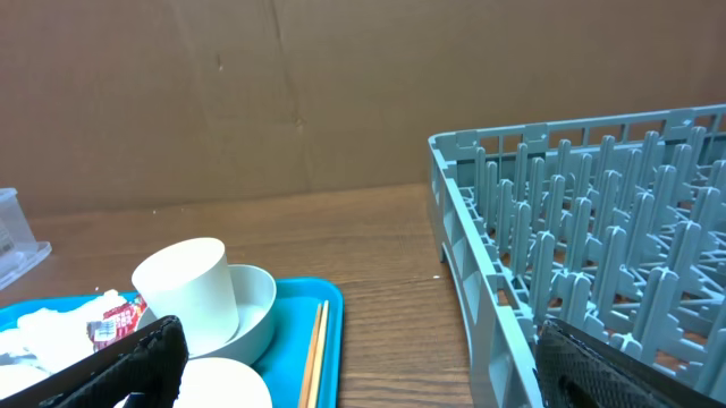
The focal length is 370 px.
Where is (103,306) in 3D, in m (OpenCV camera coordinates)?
(-0.272, 0.111, 0.387)

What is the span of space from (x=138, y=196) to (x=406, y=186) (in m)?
0.485

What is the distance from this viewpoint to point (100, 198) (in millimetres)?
675

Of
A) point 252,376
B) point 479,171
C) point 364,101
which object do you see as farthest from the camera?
point 364,101

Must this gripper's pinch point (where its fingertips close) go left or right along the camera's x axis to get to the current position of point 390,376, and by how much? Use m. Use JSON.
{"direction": "right", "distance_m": 0.025}

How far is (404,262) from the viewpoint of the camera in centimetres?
42.6

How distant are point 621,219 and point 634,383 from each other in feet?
1.352

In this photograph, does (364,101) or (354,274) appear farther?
(364,101)

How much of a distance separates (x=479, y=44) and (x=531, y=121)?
0.477 feet

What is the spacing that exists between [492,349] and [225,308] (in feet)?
0.729

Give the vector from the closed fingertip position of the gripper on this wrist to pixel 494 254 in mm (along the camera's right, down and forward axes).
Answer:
(98, 3, 172)

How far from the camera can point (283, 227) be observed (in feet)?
1.778

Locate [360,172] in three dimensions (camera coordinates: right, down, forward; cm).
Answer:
(0.1, -5.0, 61.9)

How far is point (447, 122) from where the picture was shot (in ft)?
1.888

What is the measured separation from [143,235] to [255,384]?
0.436 m

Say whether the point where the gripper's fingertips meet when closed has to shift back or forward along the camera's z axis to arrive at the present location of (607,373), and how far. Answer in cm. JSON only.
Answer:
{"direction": "back", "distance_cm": 2.6}

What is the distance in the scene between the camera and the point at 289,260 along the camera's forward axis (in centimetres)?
46.2

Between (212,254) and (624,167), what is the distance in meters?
0.492

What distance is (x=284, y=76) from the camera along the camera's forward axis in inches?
21.88

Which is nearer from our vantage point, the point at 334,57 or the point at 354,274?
the point at 354,274

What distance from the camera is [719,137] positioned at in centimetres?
50.2

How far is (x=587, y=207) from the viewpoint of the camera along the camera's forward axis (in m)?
0.321

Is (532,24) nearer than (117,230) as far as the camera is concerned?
Yes

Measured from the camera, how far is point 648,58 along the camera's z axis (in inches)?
20.56

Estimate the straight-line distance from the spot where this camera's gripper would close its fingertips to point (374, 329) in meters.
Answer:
0.259

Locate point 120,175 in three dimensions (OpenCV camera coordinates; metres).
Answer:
(-0.425, -0.049, 0.650)

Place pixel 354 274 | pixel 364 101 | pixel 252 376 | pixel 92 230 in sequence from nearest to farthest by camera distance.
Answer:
pixel 252 376
pixel 354 274
pixel 364 101
pixel 92 230
